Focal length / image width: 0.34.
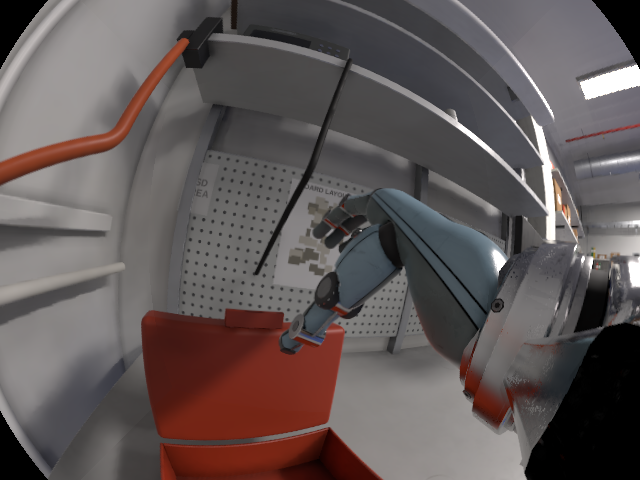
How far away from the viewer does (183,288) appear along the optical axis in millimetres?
493

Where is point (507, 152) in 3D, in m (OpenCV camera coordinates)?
(0.984, -0.459, 0.782)

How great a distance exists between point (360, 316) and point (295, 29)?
937 mm

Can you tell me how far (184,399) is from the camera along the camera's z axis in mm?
144

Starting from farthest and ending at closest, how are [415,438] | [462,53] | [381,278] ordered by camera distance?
[462,53], [415,438], [381,278]

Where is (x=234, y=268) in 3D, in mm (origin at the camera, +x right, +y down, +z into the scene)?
(-222, 74, 535)

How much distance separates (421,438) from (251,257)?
574mm

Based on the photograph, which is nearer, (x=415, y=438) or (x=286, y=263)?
(x=415, y=438)

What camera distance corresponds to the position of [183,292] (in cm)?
49.3

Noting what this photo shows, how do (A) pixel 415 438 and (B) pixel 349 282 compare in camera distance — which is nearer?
(B) pixel 349 282

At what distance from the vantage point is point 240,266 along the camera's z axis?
21.26 inches

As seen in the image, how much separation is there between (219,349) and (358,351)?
2.062 feet

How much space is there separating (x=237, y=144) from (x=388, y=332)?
768 millimetres

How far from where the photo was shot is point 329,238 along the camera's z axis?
0.812ft

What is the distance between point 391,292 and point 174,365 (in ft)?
2.110

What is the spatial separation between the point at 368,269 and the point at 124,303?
0.743m

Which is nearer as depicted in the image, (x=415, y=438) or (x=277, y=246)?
(x=415, y=438)

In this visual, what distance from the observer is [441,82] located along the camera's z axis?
0.555 m

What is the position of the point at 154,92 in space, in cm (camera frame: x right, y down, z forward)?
(-49.5, -44.1, 41.3)

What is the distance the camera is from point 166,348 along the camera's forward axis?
145mm

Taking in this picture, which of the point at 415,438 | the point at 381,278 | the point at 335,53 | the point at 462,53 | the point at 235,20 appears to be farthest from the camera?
the point at 462,53

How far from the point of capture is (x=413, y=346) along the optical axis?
0.756 m

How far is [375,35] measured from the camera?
1.442ft
